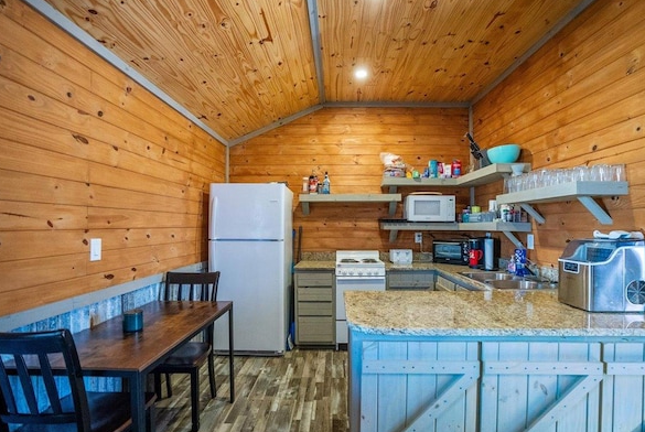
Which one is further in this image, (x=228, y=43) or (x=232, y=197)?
(x=232, y=197)

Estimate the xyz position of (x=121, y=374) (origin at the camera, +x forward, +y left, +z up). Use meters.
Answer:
(1.29, 0.77, -0.61)

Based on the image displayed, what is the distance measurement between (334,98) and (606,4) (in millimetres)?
2474

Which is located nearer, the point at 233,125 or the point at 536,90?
the point at 536,90

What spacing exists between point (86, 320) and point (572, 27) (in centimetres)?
341

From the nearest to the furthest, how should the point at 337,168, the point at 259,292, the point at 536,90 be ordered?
the point at 536,90
the point at 259,292
the point at 337,168

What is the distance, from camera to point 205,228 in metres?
3.47

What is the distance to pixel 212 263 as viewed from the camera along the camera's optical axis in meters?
3.21

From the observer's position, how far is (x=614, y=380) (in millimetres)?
1330

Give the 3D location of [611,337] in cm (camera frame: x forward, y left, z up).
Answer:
(132, -117, -49)

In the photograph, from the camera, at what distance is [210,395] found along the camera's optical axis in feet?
8.29

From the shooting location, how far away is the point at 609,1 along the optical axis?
1879 millimetres

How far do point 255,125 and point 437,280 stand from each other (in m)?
2.59

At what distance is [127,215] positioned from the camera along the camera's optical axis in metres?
2.17

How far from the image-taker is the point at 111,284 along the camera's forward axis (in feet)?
6.59

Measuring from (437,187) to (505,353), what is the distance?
280cm

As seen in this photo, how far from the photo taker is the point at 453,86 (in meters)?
3.46

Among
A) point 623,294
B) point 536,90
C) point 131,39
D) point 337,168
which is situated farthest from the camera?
point 337,168

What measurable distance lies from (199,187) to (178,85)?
104 cm

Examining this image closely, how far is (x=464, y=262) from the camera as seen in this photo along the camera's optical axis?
11.6 ft

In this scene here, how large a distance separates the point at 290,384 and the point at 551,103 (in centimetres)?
290

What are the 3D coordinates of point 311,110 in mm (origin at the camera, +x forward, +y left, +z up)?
(4025, 129, 1252)

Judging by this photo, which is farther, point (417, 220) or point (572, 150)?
point (417, 220)
